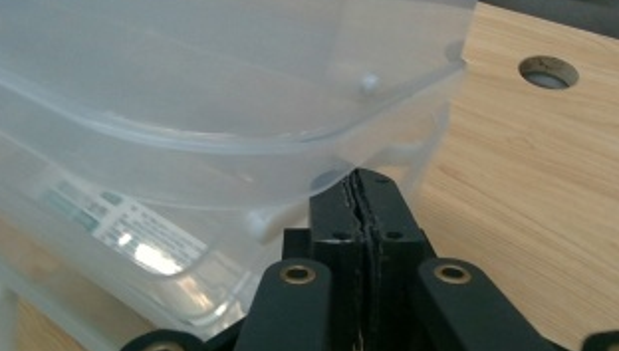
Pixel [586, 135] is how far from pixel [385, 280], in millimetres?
They're about 322 mm apart.
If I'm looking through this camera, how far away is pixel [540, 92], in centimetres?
It's 36 cm away.
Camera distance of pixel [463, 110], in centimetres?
Looks like 36 cm.
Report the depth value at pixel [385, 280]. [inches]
3 in or so.
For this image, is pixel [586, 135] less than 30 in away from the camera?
yes
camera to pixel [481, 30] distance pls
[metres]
Roughly 0.43 m.
